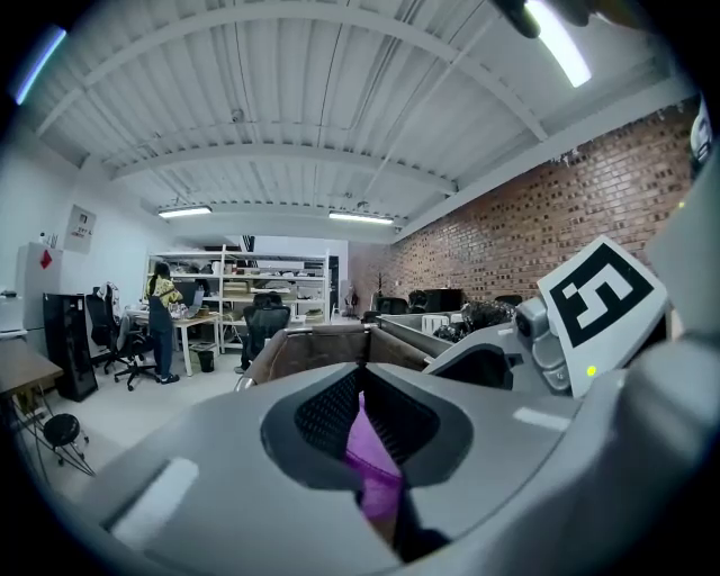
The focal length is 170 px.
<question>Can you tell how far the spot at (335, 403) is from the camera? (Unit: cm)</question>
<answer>7.4</answer>
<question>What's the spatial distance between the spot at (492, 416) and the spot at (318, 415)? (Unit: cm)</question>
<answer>6.9</answer>
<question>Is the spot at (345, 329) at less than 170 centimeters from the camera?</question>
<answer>Yes.</answer>
